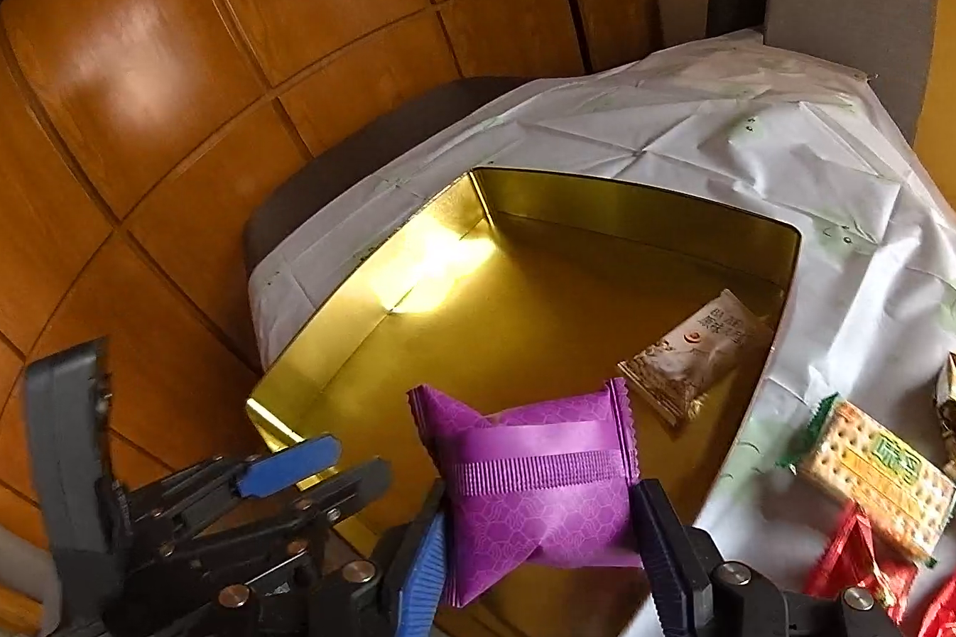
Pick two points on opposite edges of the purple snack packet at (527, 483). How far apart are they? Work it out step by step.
True size ≈ 4.6 cm
Edge pixels: (447, 496), (637, 466)
Apparent size = √((637 − 447)² + (496 − 466)²) = 192 px
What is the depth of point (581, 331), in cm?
27.9
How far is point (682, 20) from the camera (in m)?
0.994
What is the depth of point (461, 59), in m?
0.790
